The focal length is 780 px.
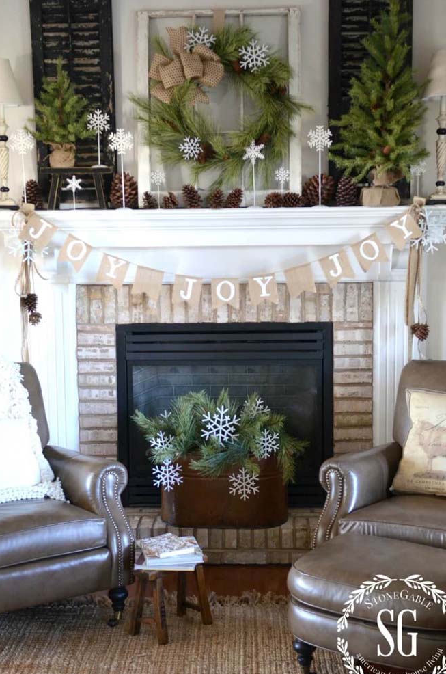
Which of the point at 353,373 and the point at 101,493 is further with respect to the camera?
the point at 353,373

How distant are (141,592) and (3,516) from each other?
52cm

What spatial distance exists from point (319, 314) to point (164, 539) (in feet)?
4.47

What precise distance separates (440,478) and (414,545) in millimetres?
470

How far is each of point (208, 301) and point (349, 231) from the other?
0.71 meters

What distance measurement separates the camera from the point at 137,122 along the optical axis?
3463 mm

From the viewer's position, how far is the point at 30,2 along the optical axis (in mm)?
3428

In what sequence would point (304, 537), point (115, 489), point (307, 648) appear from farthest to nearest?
point (304, 537) > point (115, 489) > point (307, 648)

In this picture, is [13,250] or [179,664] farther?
[13,250]

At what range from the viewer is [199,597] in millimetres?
2656

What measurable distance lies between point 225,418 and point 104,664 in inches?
45.8

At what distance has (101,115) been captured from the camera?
343 cm

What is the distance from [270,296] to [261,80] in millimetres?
933

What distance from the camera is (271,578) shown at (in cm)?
313

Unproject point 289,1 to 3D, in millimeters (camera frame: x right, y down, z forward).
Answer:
(290, -1467, 3406)

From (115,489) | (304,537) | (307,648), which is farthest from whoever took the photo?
(304,537)

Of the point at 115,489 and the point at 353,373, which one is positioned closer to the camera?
the point at 115,489

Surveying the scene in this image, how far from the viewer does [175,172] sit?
11.4ft

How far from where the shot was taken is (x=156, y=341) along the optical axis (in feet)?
11.8

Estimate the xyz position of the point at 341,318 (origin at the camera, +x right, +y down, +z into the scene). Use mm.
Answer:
(544, -83, 3559)

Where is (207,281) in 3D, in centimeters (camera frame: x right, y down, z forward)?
(-7, -25, 355)

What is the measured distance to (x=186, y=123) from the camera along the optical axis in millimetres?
3379

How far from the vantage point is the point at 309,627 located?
222 centimetres
